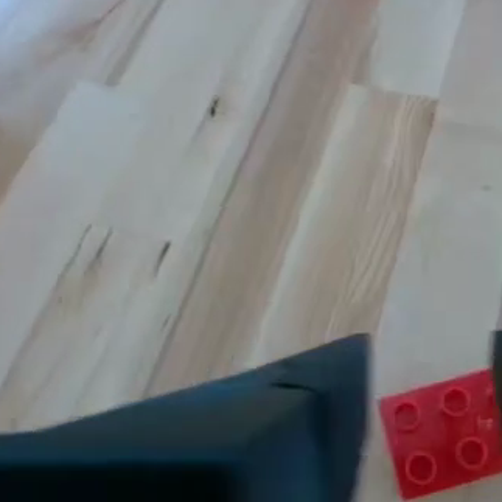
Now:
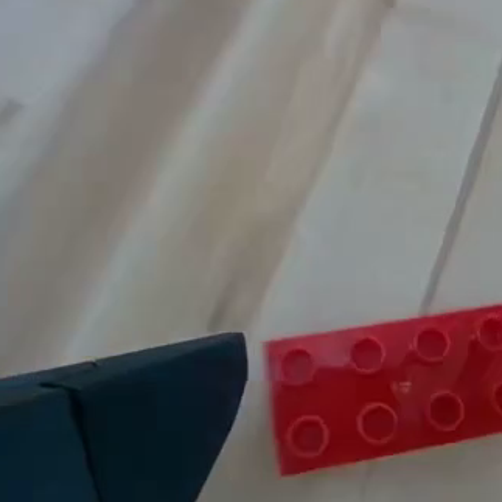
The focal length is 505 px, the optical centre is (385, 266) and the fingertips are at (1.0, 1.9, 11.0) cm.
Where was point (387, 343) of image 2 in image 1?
[470, 390]
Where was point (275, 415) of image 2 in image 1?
[394, 455]
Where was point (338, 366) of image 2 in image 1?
[435, 412]
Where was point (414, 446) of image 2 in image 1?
out of view
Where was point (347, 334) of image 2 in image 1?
[439, 387]
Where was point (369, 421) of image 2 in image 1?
[464, 452]
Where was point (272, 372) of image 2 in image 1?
[387, 423]
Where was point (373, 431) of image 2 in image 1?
[469, 459]
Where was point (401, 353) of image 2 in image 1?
[482, 397]
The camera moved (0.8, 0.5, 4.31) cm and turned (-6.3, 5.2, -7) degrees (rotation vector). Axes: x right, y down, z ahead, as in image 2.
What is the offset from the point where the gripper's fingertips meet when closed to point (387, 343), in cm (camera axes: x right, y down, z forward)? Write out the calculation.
Match in image 1: (470, 390)
Lens distortion: small
Corrected for the turn = (470, 390) rotated by (6.3, -5.2, 7) degrees = (410, 338)
Shift in x = 410 − 387 = 23 px
Pixels from centre = 410 − 385 = 25 px
Depth = (focal length × move right − pixels from centre × move ahead) ÷ shift = (505 × 0.8 − 25 × 4.31) ÷ 23 = (404 − 107.75) ÷ 23 = 296.25 ÷ 23 = 12.9 cm
Right of the camera = (x − centre x) × depth ÷ focal length = (387 − 385) × 12.9 ÷ 505 = 0.1 cm
Down from the camera = (y − centre y) × depth ÷ focal length = (343 − 266) × 12.9 ÷ 505 = 2.0 cm
Offset = (right, down, depth) − fingertips = (0.1, 2.0, 12.9) − (1.0, 1.9, 11.0) = (-0.9, 0.1, 1.9) cm
Between the fingers? no
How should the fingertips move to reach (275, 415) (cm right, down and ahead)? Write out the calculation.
Match in image 1: (394, 455)
Lens distortion: small
Corrected for the turn = (394, 455) rotated by (6.3, -5.2, 7) degrees = (330, 392)
Shift in x = 330 − 275 = 55 px
Pixels from centre = 330 − 385 = -55 px
Depth = (focal length × move right − pixels from centre × move ahead) ÷ shift = (505 × 0.8 − (-55) × 4.31) ÷ 55 = (404 − (-237.05)) ÷ 55 = 641.05 ÷ 55 = 11.7 cm
Right of the camera = (x − centre x) × depth ÷ focal length = (275 − 385) × 11.7 ÷ 505 = -2.5 cm
Down from the camera = (y − centre y) × depth ÷ focal length = (415 − 266) × 11.7 ÷ 505 = 3.5 cm
Offset = (right, down, depth) − fingertips = (-2.5, 3.5, 11.7) − (1.0, 1.9, 11.0) = (-3.5, 1.6, 0.7) cm
Between the fingers? maybe
